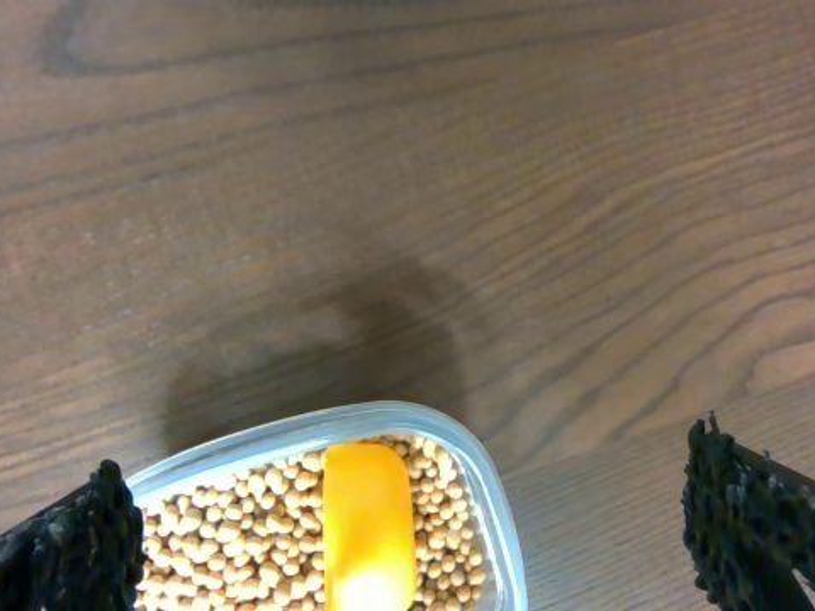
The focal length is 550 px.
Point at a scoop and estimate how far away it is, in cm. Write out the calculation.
Position in the image: (367, 526)
Edge pixels: (324, 527), (415, 525)
Apparent span = sqrt((415 - 324)^2 + (527 - 525)^2) = 91 px
True span ≈ 3.1 cm
Distance = focal length * true span / apparent span = 550 * 3.1 / 91 = 18.7 cm
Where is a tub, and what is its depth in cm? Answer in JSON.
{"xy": [484, 476], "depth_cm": 20.5}
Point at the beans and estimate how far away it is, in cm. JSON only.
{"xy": [243, 530], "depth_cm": 21.0}
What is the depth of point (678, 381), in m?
0.28
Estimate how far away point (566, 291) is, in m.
0.28
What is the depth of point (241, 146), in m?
0.26
